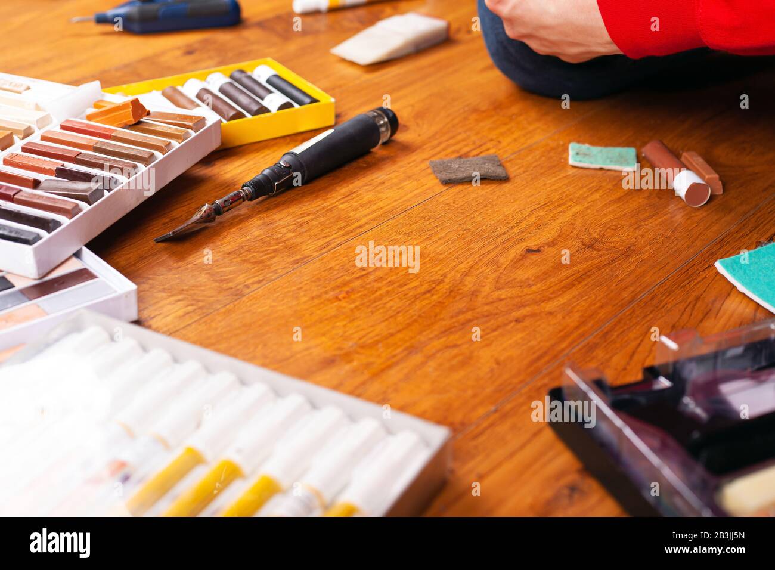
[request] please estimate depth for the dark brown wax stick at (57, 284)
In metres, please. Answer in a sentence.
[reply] From the viewpoint of this photo, the dark brown wax stick at (57, 284) is 0.599 m away.
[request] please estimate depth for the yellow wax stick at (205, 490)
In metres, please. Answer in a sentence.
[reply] From the viewpoint of this photo, the yellow wax stick at (205, 490) is 0.506 m away.
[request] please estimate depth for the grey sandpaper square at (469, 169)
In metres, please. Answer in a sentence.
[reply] From the viewpoint of this photo, the grey sandpaper square at (469, 169) is 0.748 m away.
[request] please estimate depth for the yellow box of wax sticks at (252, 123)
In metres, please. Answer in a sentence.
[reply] From the viewpoint of this photo, the yellow box of wax sticks at (252, 123) is 0.762 m away.
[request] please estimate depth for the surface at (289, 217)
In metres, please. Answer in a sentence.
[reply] From the viewpoint of this photo, the surface at (289, 217) is 0.698 m away.
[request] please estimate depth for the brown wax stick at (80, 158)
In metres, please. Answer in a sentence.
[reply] From the viewpoint of this photo, the brown wax stick at (80, 158) is 0.655 m away.
